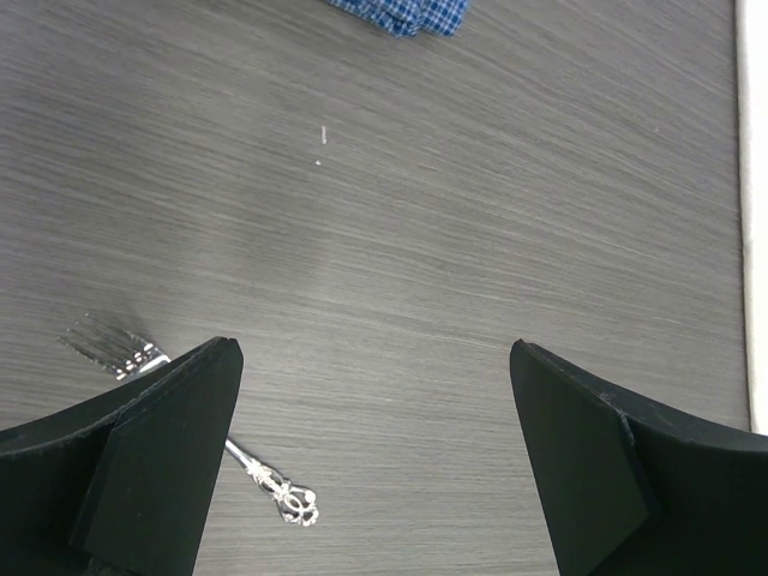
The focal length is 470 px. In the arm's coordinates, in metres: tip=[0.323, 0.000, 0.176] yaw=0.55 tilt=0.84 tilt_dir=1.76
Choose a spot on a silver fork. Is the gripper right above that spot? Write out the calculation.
Silver fork: pixel (129, 357)
Spot straight below the gripper: (282, 293)
Offset right in the image ≈ -0.089 m
Offset up in the image ≈ -0.034 m
Image right, in the arm's axes = (cos(yaw), sin(yaw)) = (cos(0.55), sin(0.55)) = (0.853, 0.523)
Image up, in the arm's axes = (-sin(yaw), cos(yaw)) = (-0.523, 0.853)
Move = offset right × image right + offset up × image up = -0.089 × (0.853, 0.523) + (-0.034) × (-0.523, 0.853) = (-0.058, -0.076) m
New position = tip + move = (0.323, 0.000) + (-0.058, -0.076) = (0.265, -0.076) m
Length of the move = √((-0.058)² + (-0.076)²) = 0.096 m
Lined up (within 0.02 m)? 0.096 ≥ 0.02, so no
